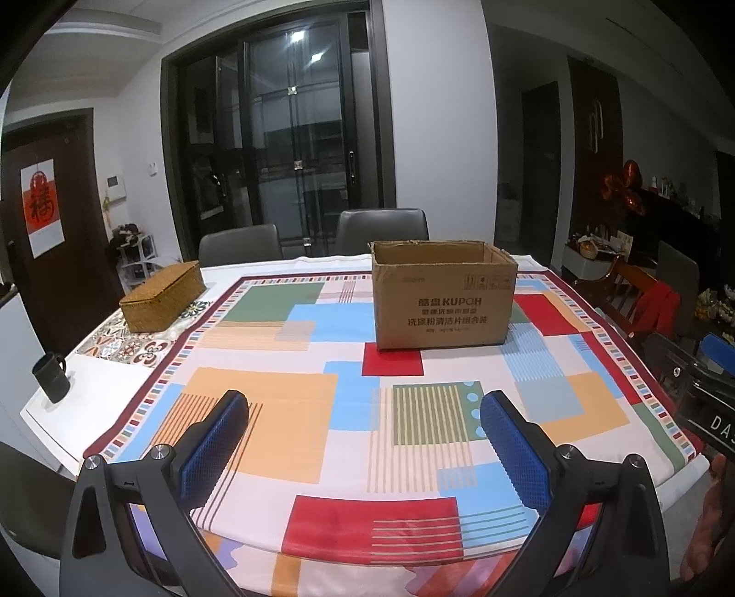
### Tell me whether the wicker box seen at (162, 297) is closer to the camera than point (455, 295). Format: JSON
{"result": false}

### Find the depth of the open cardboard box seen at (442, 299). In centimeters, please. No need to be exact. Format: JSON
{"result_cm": 43}

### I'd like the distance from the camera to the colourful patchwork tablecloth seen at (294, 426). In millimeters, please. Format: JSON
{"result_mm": 350}

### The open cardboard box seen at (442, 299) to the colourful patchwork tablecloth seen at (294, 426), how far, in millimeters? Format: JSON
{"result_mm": 287}

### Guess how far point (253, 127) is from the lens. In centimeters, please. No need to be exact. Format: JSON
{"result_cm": 143}

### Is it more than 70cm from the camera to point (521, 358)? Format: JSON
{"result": false}

